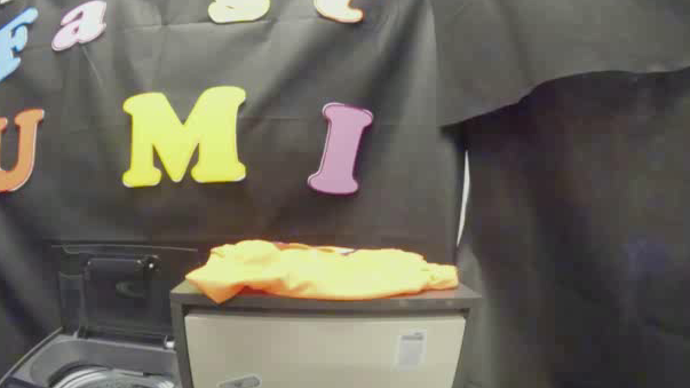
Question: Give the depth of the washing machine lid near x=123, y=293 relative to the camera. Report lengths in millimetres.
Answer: 638 millimetres.

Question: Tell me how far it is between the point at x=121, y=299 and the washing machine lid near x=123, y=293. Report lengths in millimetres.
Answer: 15 millimetres.

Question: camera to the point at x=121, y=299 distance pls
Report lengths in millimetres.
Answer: 636 millimetres.

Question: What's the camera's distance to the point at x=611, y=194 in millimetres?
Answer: 506 millimetres.

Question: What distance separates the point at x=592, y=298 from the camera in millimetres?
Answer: 539 millimetres.

